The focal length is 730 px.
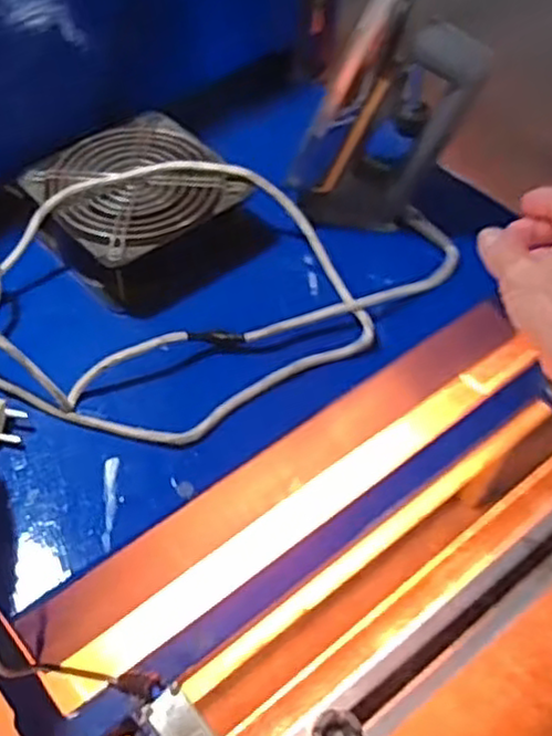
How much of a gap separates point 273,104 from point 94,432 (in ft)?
1.51

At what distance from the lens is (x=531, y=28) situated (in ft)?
4.40

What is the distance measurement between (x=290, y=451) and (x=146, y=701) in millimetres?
291

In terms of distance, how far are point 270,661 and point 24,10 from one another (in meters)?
0.96

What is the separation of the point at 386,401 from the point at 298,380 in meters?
0.22

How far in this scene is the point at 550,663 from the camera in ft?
4.32

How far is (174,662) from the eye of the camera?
513 mm

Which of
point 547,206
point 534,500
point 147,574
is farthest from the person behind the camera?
point 534,500

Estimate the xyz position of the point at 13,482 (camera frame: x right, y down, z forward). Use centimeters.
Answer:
(-18.7, 8.2, 49.7)

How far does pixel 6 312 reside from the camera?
59.0 centimetres

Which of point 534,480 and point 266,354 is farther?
point 534,480

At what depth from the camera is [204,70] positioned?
2.473 ft

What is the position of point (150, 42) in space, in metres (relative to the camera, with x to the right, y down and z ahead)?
(-0.119, -0.289, 0.716)

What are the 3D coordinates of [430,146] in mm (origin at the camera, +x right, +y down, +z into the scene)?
(113, -163, 618)

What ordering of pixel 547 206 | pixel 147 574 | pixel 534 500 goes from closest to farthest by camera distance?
pixel 547 206 < pixel 147 574 < pixel 534 500

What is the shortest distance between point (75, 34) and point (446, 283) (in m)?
0.39

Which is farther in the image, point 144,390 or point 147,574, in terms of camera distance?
point 147,574

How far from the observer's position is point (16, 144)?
690 millimetres

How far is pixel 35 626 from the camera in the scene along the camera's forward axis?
514mm

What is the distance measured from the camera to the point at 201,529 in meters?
0.66

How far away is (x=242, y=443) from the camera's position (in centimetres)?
53.0

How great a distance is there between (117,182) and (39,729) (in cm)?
43.0

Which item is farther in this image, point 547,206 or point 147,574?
point 147,574
